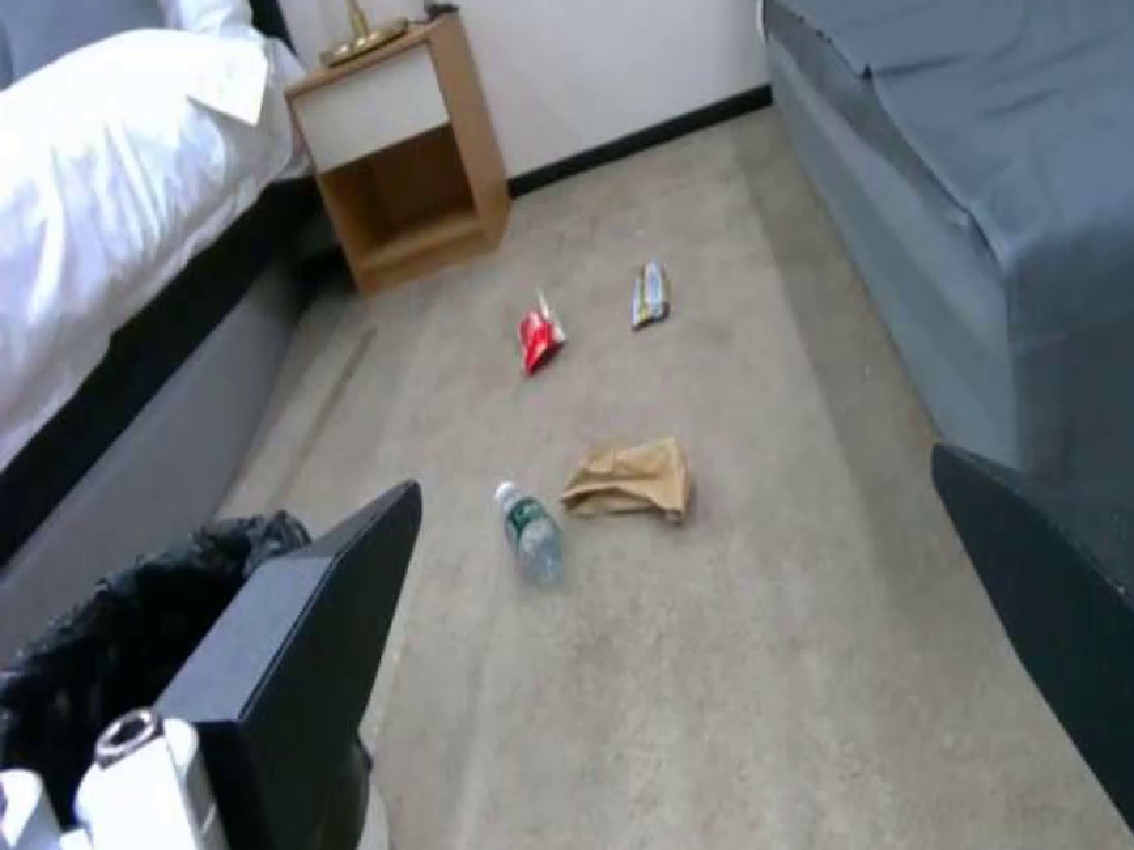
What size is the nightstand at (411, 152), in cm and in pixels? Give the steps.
True size ≈ 47.9 cm
Opposite edges: (318, 185), (491, 125)
Size in the image = √((491 − 318)² + (185 − 125)²) = 183 px
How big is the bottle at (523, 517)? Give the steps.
True size ≈ 16.1 cm
Opposite edges: (506, 481), (556, 582)
Size in the image = √((556 − 506)² + (582 − 481)²) = 113 px
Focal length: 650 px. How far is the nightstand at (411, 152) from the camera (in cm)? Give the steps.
Depth = focal length × true size ÷ size in the image = 650 × 47.9 ÷ 183 = 170.1 cm
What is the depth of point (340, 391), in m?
1.424
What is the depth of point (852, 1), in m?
1.059
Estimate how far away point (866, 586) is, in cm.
68.8
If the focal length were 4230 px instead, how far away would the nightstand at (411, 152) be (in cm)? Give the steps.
Depth = focal length × true size ÷ size in the image = 4230 × 47.9 ÷ 183 = 1107.2 cm
